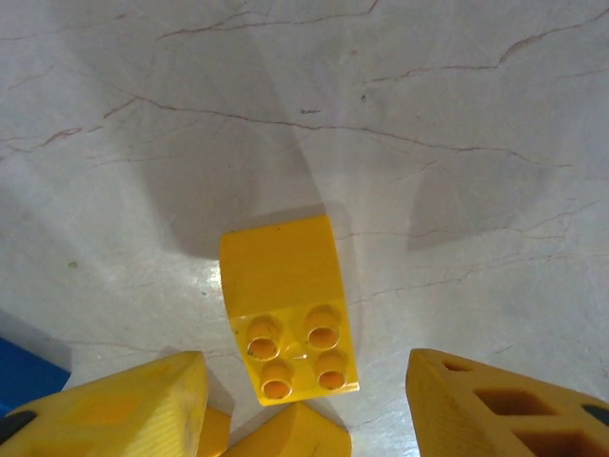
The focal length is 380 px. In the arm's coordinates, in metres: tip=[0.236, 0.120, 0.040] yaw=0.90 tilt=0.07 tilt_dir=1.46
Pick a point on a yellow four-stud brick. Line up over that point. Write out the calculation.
Yellow four-stud brick: at (288, 308)
Going straight down, the gripper lands at: (304, 347)
Offset right in the image ≈ -0.004 m
Offset up in the image ≈ 0.011 m
Image right, in the arm's axes = (cos(yaw), sin(yaw)) = (cos(0.90), sin(0.90)) = (0.622, 0.783)
Image up, in the arm's axes = (-sin(yaw), cos(yaw)) = (-0.783, 0.622)
Move = offset right × image right + offset up × image up = -0.004 × (0.622, 0.783) + 0.011 × (-0.783, 0.622) = (-0.011, 0.004) m
Target = tip + move = (0.236, 0.120) + (-0.011, 0.004) = (0.225, 0.124) m
Distance to move = √((-0.011)² + 0.004²) = 0.012 m
Lined up already (within 0.02 m)? 0.012 < 0.02, so yes
